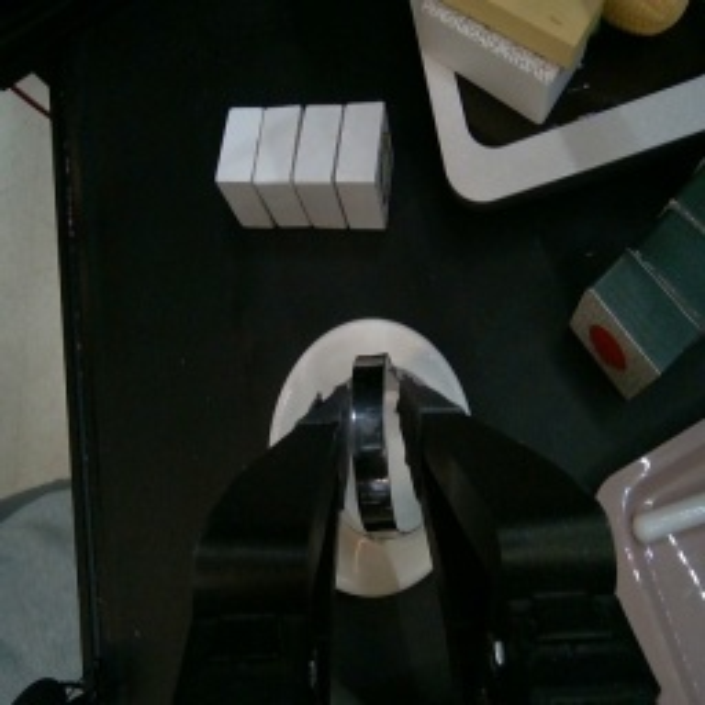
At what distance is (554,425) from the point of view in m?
0.19

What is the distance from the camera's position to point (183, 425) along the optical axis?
23.7cm

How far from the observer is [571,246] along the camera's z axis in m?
0.21

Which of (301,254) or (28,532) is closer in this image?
(301,254)

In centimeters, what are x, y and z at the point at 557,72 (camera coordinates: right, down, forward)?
(8.1, -8.3, 17.2)

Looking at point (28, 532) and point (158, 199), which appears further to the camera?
point (28, 532)

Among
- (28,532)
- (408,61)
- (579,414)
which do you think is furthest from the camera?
(28,532)

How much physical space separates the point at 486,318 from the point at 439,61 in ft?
0.31

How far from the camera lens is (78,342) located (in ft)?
0.88

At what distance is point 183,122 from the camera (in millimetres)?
286

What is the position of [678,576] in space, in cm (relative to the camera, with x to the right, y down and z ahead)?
(13.0, 6.8, 17.1)

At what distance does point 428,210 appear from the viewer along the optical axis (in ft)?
0.76

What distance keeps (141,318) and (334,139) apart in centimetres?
14.2

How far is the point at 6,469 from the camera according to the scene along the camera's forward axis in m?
1.02

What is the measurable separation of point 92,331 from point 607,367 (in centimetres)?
28.5

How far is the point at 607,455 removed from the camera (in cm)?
18.7

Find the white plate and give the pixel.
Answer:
(312, 400)
